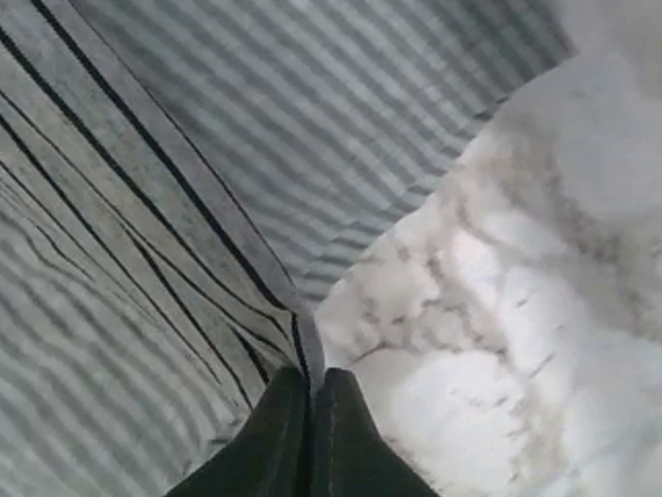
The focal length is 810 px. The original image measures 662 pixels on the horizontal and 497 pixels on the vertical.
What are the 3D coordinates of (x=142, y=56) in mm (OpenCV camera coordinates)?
(-45, -45, 195)

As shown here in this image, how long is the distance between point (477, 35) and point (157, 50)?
82 millimetres

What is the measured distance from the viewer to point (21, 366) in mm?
215

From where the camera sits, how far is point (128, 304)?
211 mm

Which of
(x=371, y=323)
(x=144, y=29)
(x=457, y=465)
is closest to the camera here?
(x=144, y=29)

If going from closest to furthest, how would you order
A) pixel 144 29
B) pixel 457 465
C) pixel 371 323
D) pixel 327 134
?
pixel 144 29
pixel 327 134
pixel 371 323
pixel 457 465

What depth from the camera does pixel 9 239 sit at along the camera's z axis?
202 millimetres

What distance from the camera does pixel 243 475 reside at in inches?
3.65

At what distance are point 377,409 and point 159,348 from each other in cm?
7.4

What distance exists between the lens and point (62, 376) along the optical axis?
218 mm

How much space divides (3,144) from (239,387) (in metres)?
0.08

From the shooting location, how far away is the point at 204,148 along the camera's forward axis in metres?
0.21

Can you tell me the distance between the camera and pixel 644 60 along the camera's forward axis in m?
0.23

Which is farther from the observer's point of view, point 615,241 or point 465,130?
point 615,241

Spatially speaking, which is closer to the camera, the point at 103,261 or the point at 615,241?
the point at 103,261

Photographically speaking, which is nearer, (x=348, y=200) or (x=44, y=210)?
(x=44, y=210)

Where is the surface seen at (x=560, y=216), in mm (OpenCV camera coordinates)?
(68, -9, 239)

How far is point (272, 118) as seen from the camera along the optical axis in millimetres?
207

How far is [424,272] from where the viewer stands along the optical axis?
236 mm

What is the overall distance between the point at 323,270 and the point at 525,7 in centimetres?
8.9

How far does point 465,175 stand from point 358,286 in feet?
0.14

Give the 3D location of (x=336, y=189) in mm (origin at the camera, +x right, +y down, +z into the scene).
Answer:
(1, -16, 219)
